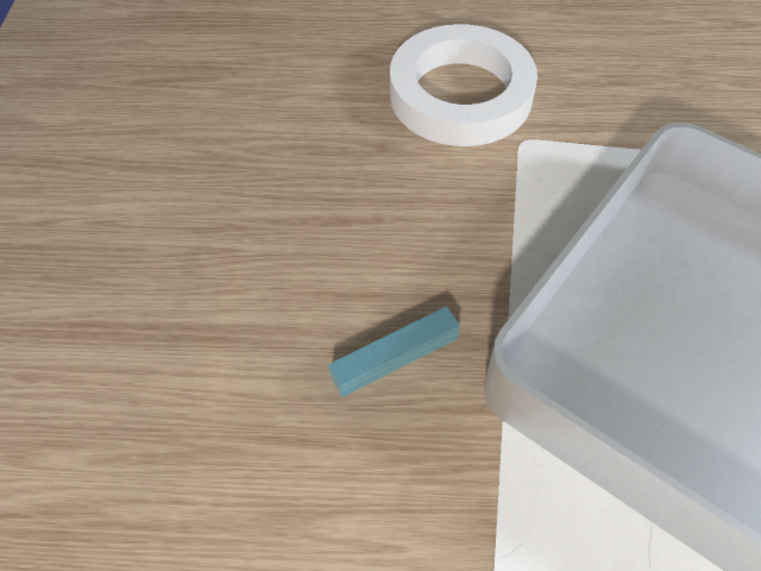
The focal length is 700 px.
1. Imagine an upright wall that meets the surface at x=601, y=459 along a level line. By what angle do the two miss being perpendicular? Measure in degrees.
About 90 degrees
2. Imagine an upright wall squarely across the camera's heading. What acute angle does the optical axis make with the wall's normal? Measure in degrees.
About 57 degrees
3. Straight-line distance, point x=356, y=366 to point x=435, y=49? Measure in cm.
About 29 centimeters
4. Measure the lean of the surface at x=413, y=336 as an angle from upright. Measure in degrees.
About 90 degrees
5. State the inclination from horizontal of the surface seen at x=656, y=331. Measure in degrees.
About 0 degrees
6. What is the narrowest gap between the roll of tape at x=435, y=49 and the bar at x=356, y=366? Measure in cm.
About 15 centimeters
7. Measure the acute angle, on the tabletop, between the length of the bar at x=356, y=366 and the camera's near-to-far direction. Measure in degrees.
About 62 degrees
